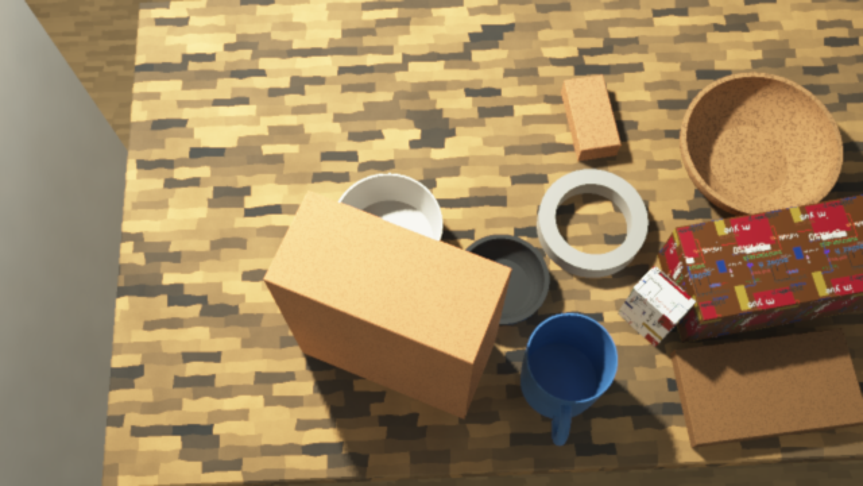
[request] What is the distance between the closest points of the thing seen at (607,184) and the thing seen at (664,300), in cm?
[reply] Roughly 2.8 centimeters
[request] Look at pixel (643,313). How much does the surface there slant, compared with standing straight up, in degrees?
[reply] Roughly 0°
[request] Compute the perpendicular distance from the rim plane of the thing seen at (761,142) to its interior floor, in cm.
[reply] Roughly 4.3 centimeters
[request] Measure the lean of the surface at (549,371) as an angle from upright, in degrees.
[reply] Roughly 90°
